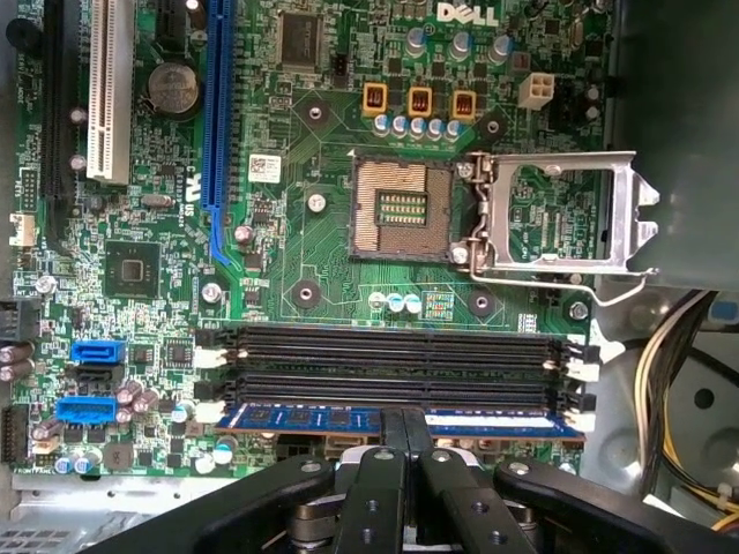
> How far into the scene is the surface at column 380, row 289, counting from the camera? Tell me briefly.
Maybe 19.5 centimetres.
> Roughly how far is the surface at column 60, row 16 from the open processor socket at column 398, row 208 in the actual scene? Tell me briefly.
About 15.0 centimetres, straight-line.
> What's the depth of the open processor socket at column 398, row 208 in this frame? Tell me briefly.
19.2 centimetres, roughly.
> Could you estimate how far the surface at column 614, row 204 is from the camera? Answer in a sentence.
The surface at column 614, row 204 sits about 17.7 centimetres away.
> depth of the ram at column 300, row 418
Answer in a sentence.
That's 17.6 centimetres.
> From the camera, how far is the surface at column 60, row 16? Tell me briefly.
Close to 17.4 centimetres.
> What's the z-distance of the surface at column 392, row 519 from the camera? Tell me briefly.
Maybe 8.4 centimetres.
